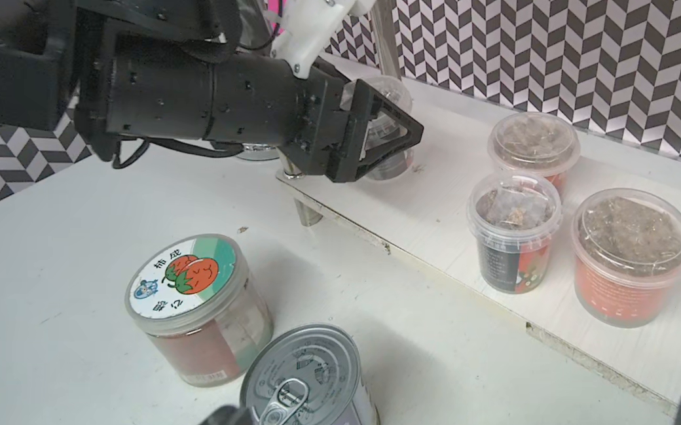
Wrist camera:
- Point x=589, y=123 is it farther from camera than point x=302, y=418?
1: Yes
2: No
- 1
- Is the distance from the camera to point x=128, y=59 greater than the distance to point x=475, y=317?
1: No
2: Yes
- 1
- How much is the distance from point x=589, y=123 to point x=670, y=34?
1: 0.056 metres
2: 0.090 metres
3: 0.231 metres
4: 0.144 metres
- 4
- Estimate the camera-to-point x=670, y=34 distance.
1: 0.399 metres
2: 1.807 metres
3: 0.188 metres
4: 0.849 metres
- 1
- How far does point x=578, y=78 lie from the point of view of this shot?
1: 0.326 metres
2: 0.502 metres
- 2
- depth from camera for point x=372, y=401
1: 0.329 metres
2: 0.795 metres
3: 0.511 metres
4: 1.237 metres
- 1
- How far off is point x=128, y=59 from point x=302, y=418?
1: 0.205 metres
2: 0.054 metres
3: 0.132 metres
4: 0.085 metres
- 1
